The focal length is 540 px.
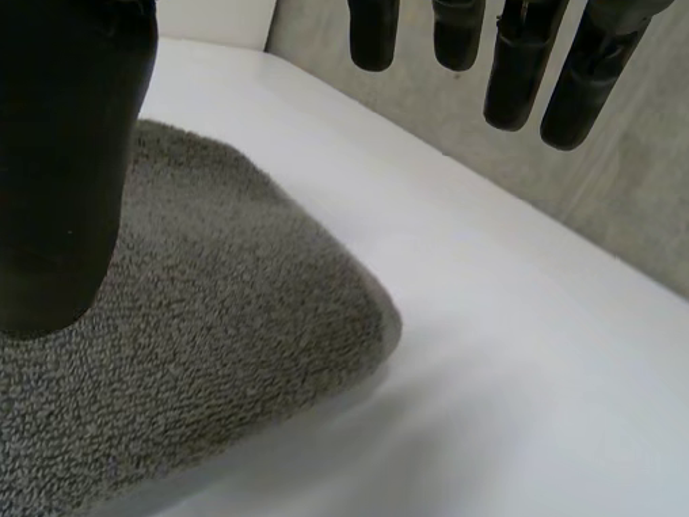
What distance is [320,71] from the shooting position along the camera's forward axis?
83.6cm

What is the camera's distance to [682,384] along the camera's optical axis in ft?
1.292

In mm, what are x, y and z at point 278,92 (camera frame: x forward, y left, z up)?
(704, 86, 218)

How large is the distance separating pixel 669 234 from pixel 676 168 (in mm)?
68

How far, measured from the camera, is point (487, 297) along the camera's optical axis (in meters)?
0.407

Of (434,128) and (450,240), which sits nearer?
(450,240)

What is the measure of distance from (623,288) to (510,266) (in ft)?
0.447

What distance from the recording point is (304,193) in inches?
18.61

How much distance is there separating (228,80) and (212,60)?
8.0 centimetres

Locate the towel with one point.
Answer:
(152,373)

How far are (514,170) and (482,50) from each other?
153mm

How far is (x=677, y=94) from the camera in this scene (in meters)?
0.528

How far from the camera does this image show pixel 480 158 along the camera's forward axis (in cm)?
68.2

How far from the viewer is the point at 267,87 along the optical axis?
71.2 centimetres

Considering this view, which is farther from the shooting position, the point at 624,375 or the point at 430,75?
the point at 430,75

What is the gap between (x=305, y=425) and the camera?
9.51 inches

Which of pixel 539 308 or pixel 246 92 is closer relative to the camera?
pixel 539 308

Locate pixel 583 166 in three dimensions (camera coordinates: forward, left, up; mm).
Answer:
(600, -271, 105)
